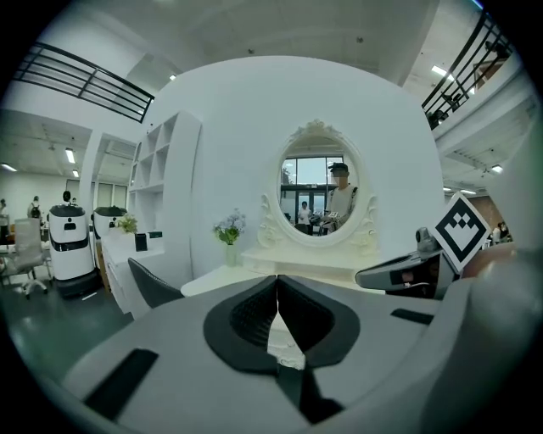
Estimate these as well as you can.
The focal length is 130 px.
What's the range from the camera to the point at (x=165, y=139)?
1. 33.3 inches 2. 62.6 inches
1
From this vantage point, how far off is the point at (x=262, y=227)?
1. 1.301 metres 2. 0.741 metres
2
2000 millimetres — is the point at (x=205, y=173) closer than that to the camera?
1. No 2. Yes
2
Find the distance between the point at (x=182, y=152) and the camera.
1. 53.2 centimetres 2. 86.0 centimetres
2
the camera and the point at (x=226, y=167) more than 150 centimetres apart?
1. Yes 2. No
2
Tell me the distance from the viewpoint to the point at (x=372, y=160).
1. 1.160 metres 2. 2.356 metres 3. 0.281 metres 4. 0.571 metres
4
